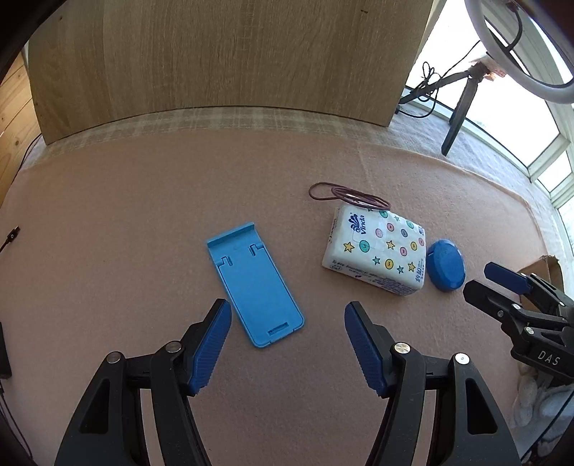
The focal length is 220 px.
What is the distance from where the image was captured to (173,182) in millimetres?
165

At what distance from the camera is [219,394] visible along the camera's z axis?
109 millimetres

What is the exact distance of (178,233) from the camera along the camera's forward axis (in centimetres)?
14.8

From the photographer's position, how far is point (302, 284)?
0.15 m

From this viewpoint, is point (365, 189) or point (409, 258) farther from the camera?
point (365, 189)

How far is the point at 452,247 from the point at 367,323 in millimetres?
150

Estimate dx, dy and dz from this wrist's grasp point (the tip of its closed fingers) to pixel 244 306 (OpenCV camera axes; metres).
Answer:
(-0.027, 0.004, 0.001)

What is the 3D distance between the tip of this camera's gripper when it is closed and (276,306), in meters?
0.01

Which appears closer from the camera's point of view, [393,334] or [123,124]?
[393,334]

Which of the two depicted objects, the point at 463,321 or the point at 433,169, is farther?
the point at 433,169

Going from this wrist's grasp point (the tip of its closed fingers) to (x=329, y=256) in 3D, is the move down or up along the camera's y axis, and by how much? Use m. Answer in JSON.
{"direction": "up", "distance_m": 0.027}

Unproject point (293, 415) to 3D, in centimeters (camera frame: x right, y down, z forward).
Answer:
(0.3, 10.9, 11.0)

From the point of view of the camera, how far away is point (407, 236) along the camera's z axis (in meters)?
0.14

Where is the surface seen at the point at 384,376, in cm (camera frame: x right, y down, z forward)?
(3.4, 4.6, 6.2)

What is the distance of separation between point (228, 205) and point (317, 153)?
0.10 meters

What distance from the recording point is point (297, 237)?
16.2cm

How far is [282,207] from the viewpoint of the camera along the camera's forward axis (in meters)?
0.17

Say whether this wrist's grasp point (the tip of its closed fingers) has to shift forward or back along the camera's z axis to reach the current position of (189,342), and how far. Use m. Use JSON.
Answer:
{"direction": "back", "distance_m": 0.054}

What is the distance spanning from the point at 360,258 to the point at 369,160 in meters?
0.14

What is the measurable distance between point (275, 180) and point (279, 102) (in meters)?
0.12

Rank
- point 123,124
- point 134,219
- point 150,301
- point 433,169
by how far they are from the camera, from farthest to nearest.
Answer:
point 433,169
point 123,124
point 134,219
point 150,301

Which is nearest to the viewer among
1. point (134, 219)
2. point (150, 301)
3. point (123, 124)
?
point (150, 301)

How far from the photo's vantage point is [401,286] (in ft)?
0.46

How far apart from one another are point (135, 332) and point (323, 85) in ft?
0.99

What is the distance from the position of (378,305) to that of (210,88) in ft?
0.91

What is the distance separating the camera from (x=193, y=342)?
7.7cm

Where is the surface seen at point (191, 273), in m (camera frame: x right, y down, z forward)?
(-0.066, 0.019, 0.138)
